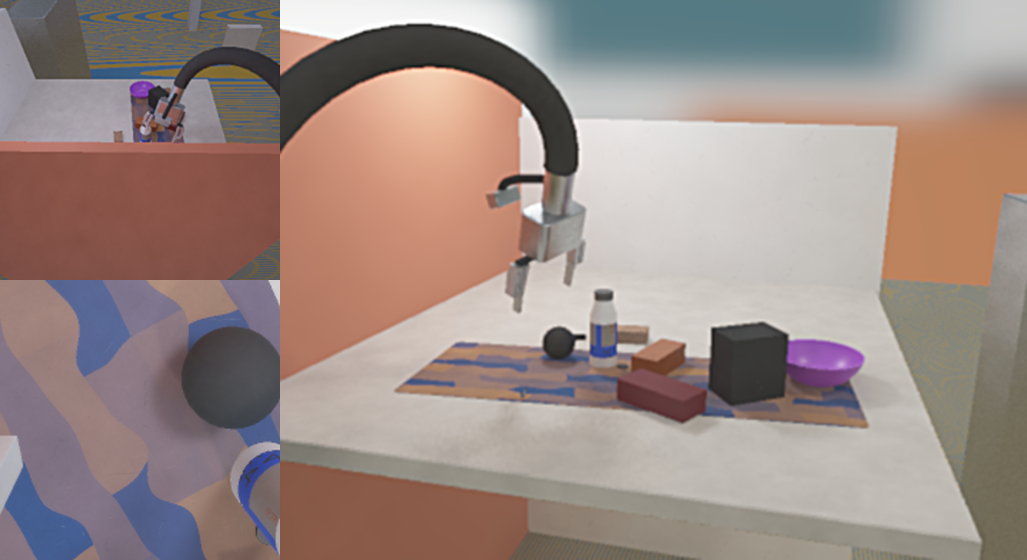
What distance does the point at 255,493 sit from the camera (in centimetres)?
23.1

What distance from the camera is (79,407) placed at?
25.1 cm

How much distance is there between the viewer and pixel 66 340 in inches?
9.50

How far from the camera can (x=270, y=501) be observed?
0.701 feet

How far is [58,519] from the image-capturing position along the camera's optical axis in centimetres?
26.5

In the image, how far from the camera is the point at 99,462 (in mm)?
260

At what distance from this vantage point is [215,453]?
266 mm

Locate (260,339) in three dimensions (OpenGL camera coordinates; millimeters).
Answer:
(59, 39, -211)

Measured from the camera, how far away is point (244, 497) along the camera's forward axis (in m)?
0.244

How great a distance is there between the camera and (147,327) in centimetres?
24.4
